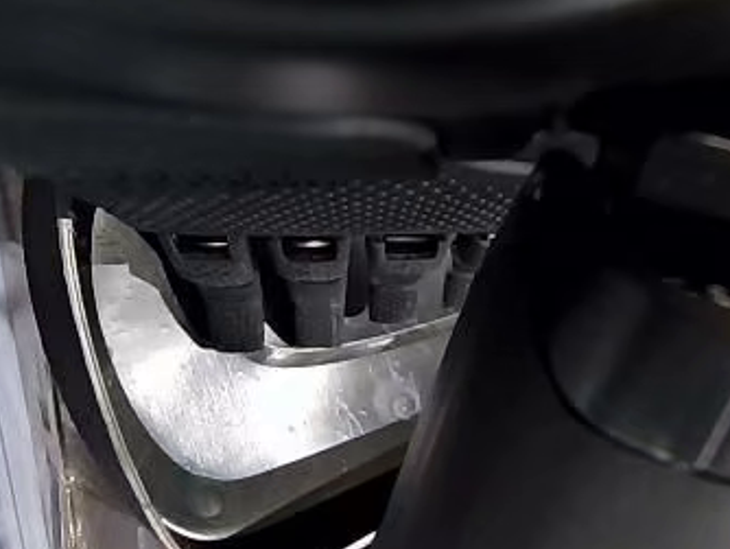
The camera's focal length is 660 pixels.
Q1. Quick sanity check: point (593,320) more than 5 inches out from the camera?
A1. no

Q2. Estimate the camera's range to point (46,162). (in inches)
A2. 2.5 inches

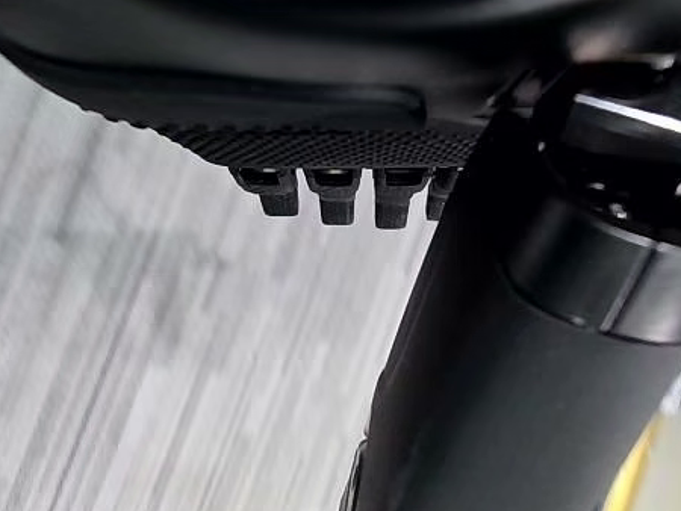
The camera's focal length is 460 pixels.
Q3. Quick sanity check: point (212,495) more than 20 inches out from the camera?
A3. yes

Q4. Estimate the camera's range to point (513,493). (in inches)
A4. 3.0 inches

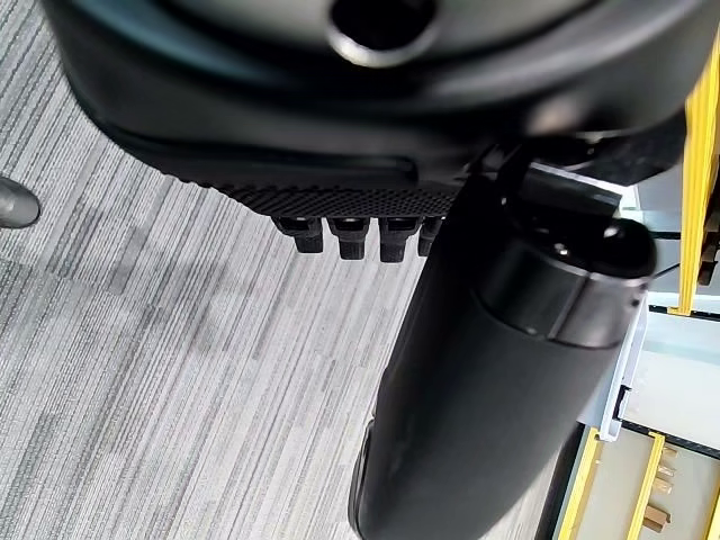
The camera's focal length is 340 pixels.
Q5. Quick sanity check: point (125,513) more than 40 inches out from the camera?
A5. no

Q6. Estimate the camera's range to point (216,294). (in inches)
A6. 24.9 inches

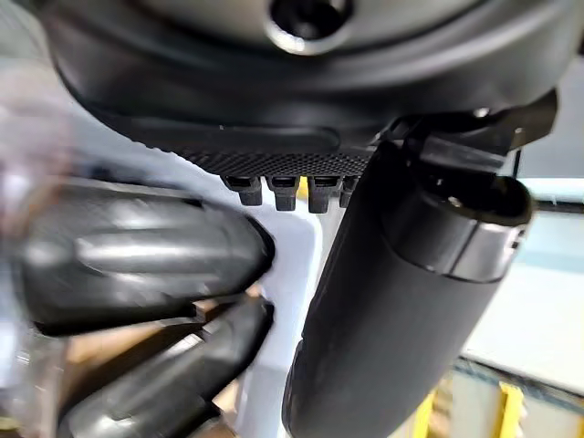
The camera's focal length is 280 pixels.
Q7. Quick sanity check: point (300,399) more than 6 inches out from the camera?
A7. no

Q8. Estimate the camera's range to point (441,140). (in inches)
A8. 2.2 inches

